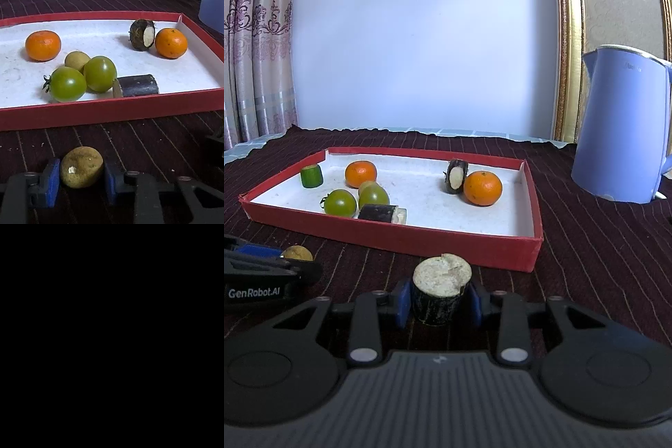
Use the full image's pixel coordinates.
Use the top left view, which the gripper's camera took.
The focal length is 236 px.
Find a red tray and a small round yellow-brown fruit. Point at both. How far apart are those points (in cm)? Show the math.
Red tray: at (93, 114), depth ≈ 19.2 cm
Small round yellow-brown fruit: at (81, 171), depth ≈ 13.6 cm
Offset across the image ≈ 3.3 cm
Depth offset = 19.2 - 13.6 = 5.6 cm
Total distance = √(offset across the image² + depth offset²) = √(3.3² + 5.6²) = 6.5 cm
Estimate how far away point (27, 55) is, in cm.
29.6
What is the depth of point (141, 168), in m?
0.170
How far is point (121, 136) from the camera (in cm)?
19.4
